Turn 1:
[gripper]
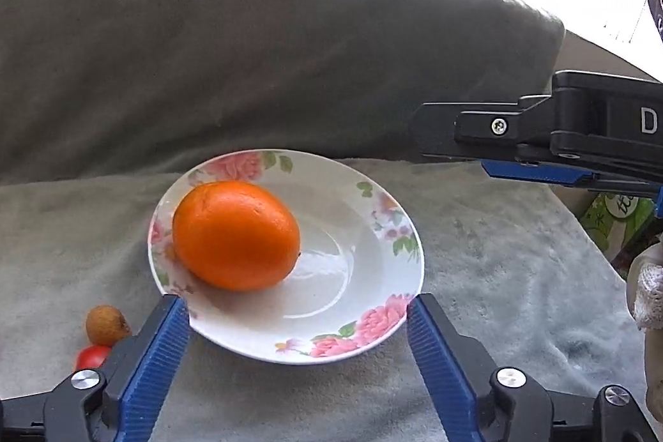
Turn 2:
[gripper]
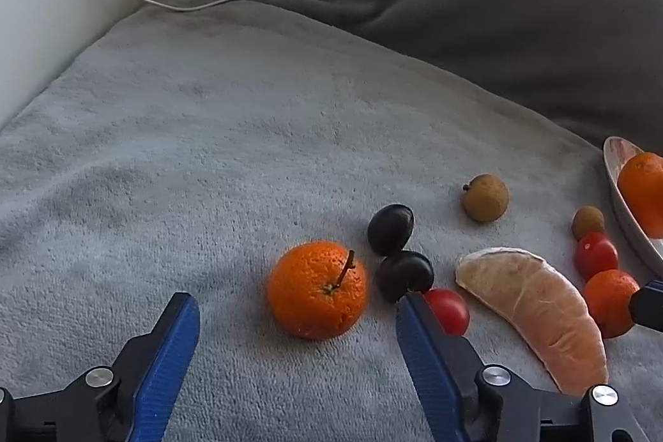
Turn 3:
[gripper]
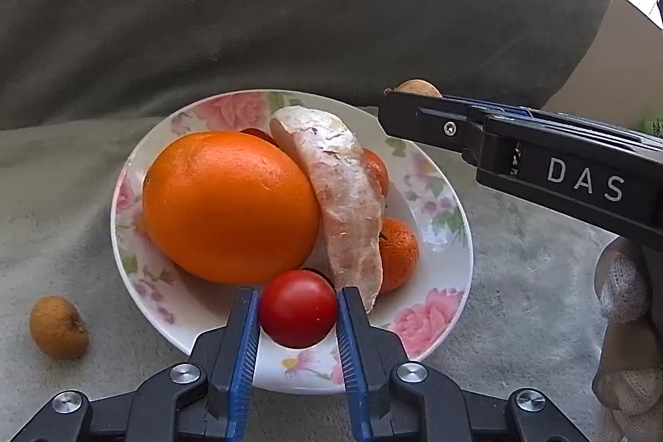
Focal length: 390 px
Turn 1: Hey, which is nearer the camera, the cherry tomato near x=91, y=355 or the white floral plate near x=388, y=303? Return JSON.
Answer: {"result": "cherry tomato"}
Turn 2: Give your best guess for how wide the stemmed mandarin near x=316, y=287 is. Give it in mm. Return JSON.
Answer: {"result_mm": 36}
